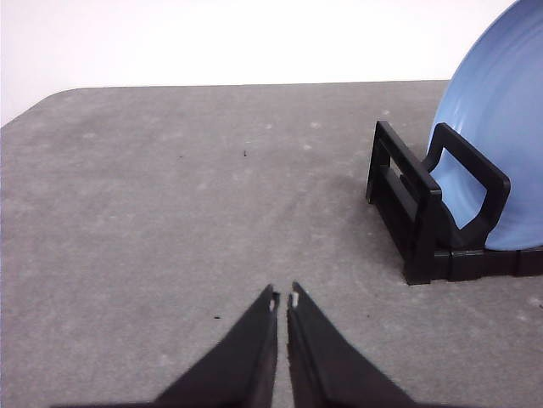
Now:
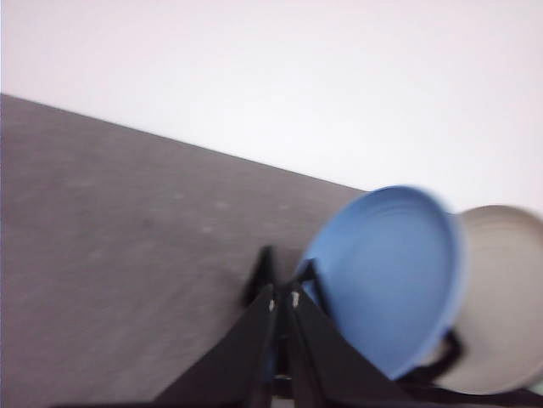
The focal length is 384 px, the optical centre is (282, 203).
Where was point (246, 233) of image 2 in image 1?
[350, 141]
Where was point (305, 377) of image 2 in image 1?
on the gripper
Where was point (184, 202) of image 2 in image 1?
[276, 130]
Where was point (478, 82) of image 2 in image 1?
out of view
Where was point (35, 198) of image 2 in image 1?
[133, 155]
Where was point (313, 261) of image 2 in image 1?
[445, 125]
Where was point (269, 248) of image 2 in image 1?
[386, 122]
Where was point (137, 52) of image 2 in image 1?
[189, 0]
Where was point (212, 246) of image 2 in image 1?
[318, 159]
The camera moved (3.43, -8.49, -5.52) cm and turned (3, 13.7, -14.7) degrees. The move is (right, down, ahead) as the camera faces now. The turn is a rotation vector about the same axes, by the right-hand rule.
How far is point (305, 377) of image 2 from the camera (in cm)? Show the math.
In image 1: it moves with the camera, so can't triangulate
Estimated depth ≈ 8.4 cm
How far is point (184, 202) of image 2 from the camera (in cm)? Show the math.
In image 1: (276, 130)
Lens distortion: small
With the camera's turn undone = (276, 130) rotated by (-3, -13.7, 14.7) degrees = (200, 138)
Parallax in y = 138 - 202 = -64 px
Pixels from centre = 138 - 203 = -65 px
Depth = (focal length · move down - pixels from centre · move ahead) / parallax = (384 · (-8.49) - (-65) · (-5.52)) / (-64) = (-3260.16 - 358.8) / (-64) = -3618.96 / (-64) = 56.5 cm
